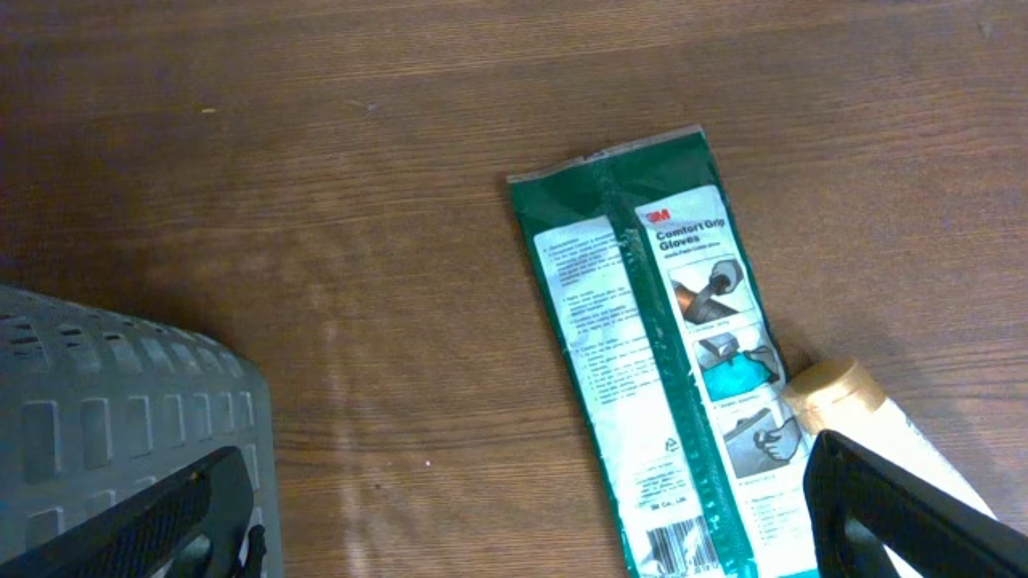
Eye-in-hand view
- Before I do anything, I need to know how wide the tan cap is.
A: 2.6 cm B: 4.6 cm
- B
- The packet and the tan cap: which is further from the camera?
A: the packet B: the tan cap
- A
- Estimate the distance that separates the packet at (636, 256) and the grey slotted bin at (130, 394).
A: 17.4 cm B: 27.9 cm C: 44.7 cm D: 10.9 cm
- B
